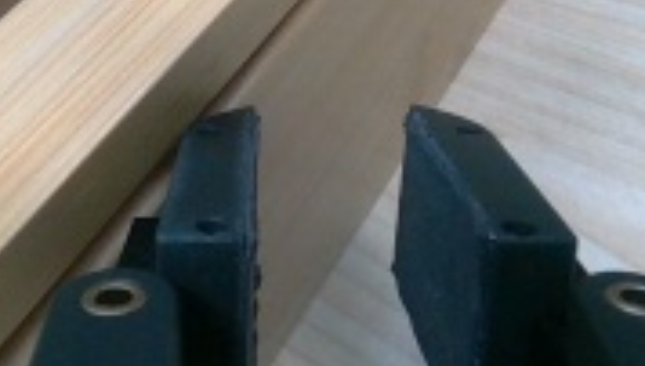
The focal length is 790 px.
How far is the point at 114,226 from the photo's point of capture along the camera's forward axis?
0.083 metres

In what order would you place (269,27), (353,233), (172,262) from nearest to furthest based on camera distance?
(172,262), (269,27), (353,233)

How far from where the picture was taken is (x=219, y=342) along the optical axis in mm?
74

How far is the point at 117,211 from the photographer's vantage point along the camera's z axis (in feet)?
0.274

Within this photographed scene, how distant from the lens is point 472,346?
79mm

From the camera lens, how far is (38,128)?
77 mm

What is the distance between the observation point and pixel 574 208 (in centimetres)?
17.5

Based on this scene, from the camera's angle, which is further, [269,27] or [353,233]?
[353,233]

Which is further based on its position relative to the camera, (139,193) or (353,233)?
(353,233)

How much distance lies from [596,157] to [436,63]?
0.135 feet

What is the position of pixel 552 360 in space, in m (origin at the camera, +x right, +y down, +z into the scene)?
(0.021, 0.017, 0.077)

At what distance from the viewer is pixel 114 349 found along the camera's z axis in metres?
0.062

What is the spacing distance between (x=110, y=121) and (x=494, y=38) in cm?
14.6

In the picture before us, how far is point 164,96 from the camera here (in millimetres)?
83

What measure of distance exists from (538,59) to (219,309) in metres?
0.148

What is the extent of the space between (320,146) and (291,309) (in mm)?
41

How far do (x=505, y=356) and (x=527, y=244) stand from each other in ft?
0.040

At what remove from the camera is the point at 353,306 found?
164mm

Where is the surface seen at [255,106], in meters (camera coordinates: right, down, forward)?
(-0.009, -0.010, 0.098)

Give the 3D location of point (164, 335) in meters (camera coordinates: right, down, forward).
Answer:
(-0.013, 0.012, 0.064)

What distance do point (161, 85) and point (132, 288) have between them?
23mm

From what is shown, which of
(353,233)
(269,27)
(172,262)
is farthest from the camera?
(353,233)
